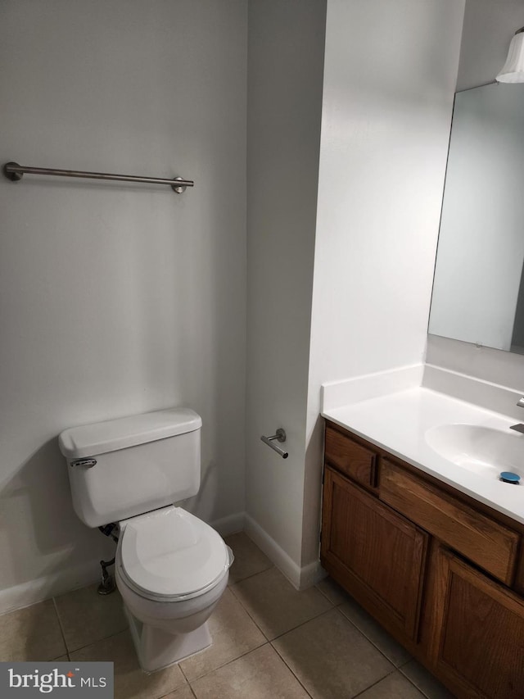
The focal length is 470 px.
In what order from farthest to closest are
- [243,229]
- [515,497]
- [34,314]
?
[243,229] → [34,314] → [515,497]

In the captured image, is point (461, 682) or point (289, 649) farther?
point (289, 649)

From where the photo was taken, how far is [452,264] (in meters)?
1.87

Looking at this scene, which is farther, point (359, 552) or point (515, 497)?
point (359, 552)

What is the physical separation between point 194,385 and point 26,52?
1.30 meters

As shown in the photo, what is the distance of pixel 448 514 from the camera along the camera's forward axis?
4.36ft

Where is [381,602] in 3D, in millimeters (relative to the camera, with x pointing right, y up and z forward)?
(421, -889, 1635)

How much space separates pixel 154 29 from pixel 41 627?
2.21 meters

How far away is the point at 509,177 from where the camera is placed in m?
1.63

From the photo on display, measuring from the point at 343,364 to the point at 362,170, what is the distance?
695 mm

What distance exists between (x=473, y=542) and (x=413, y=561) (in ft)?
0.86

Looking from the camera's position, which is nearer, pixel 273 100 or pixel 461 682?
pixel 461 682

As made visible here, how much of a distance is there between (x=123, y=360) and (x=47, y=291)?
15.0 inches

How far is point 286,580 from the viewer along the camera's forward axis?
6.50 feet

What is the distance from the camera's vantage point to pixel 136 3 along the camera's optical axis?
1586 millimetres

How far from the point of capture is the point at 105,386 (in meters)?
1.81

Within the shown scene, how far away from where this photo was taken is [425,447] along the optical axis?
148cm

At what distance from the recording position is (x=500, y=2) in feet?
5.22

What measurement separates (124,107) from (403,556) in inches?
70.6

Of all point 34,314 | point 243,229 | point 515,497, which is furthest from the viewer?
point 243,229

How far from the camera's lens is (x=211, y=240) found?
6.28 feet

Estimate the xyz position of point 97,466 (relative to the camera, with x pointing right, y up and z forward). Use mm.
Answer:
(-588, -417, 1657)

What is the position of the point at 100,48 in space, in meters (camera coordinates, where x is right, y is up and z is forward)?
(-0.54, 1.01, 1.56)
